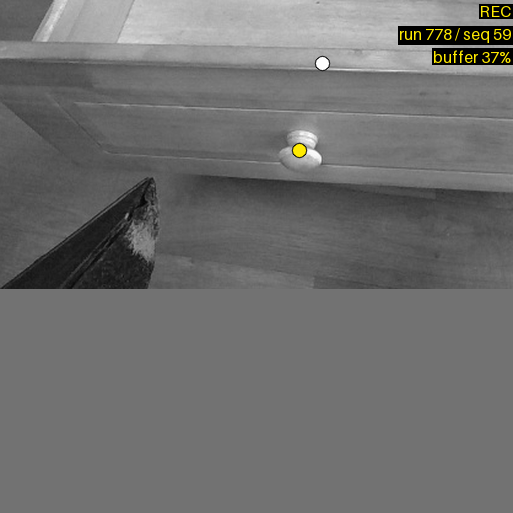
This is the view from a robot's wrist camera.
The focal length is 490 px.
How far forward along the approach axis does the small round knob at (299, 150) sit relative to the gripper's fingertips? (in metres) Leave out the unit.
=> 0.145
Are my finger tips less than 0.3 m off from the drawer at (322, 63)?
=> Yes
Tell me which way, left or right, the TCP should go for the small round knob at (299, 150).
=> left
